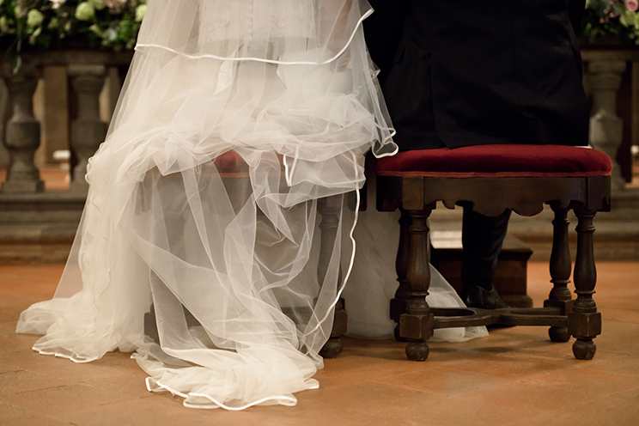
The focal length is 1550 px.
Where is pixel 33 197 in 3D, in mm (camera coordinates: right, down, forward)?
(-1796, -100, 9695)

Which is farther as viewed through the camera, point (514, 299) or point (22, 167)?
point (22, 167)

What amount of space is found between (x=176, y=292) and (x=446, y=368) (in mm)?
841

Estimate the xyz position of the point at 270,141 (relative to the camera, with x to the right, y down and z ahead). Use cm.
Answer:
(-15, -21, 459)

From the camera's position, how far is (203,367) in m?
4.34

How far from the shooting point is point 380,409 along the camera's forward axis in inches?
149

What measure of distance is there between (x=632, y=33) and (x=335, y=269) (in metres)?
5.35

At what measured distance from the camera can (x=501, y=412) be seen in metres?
3.73

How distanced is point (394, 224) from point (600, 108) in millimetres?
4480

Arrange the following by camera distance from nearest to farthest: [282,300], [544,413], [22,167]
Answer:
[544,413], [282,300], [22,167]

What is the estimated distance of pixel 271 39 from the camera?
16.1 ft

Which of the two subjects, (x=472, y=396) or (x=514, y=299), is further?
(x=514, y=299)

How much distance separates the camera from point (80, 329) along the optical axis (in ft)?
17.1

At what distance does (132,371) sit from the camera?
454cm

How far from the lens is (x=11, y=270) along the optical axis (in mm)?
8797

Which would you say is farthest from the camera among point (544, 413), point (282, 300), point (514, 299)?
point (514, 299)

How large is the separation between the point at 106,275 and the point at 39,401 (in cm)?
116

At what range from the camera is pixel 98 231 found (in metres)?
5.18

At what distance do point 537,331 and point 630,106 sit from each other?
476 centimetres

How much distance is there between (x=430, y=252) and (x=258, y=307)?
5.89 ft

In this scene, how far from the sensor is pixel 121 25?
9.35 meters

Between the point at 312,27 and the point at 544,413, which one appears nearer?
the point at 544,413

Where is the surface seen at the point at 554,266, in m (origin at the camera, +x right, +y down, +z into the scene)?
(0.84, 0.19, 5.54)
